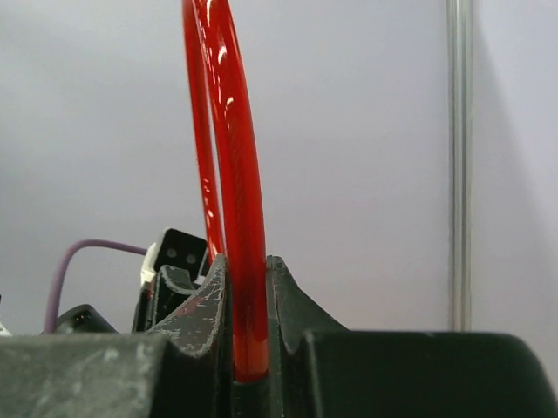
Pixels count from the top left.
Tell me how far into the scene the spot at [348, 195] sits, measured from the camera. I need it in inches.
30.1
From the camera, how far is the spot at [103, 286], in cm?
68.4
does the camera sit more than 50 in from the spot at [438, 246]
no
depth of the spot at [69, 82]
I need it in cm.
63.6
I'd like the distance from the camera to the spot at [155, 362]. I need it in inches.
1.2
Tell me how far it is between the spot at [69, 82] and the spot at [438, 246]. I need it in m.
0.793
